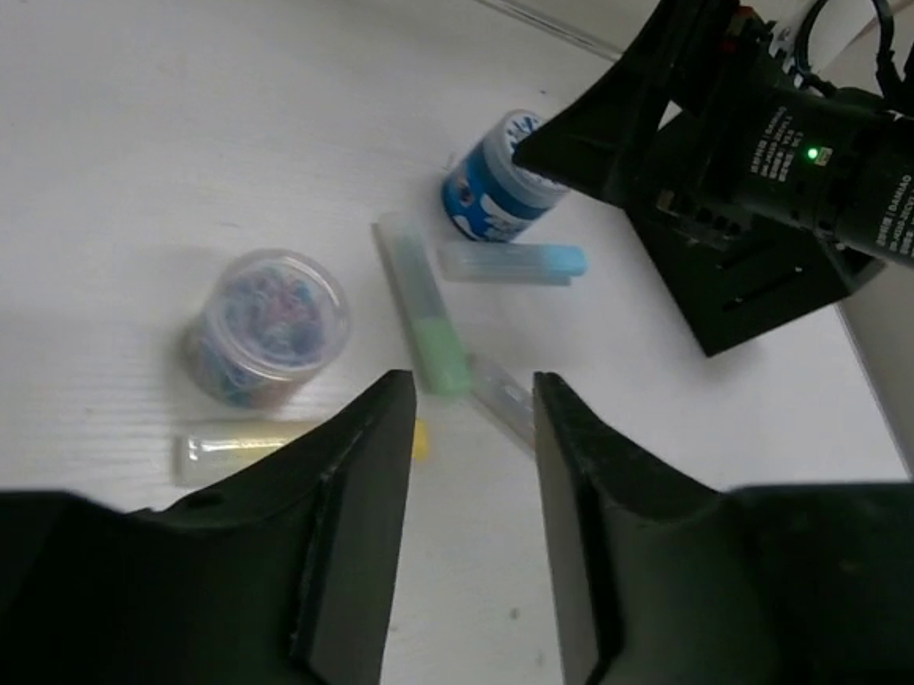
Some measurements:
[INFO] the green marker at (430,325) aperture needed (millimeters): 23
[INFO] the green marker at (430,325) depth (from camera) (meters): 0.350
